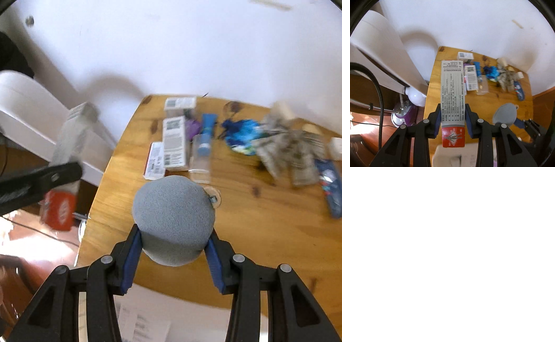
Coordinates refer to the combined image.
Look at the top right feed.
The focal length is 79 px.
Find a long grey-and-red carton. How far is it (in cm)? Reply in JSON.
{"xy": [452, 92], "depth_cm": 11.0}
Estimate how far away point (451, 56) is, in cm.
32.1
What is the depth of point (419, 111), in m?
0.737
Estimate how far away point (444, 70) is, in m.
0.117
